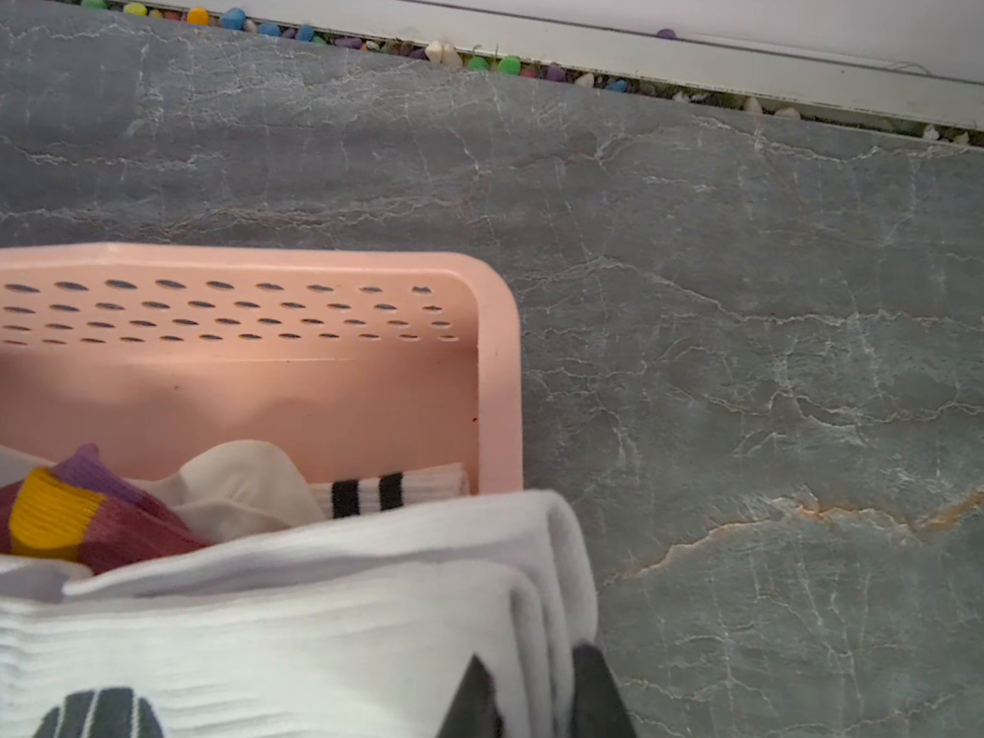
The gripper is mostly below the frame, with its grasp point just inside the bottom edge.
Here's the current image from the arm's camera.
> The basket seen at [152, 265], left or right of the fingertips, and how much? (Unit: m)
left: 0.107
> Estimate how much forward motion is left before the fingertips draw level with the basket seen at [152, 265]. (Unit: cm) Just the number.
9.1
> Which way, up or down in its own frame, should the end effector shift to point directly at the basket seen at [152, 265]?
up
